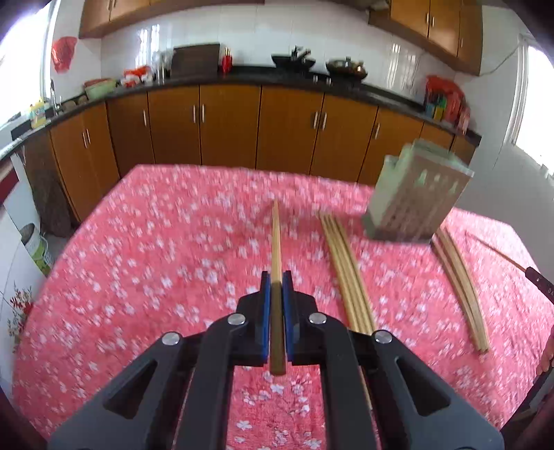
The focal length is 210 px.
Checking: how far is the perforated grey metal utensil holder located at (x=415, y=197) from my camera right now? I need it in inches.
~9.1 in.

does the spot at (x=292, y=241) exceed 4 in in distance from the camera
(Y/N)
Y.

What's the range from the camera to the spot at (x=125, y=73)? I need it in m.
~1.153 m.

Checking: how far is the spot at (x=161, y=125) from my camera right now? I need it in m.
~1.176 m.

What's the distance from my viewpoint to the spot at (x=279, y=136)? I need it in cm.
~129.3 cm.

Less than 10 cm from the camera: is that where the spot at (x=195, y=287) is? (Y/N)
N.

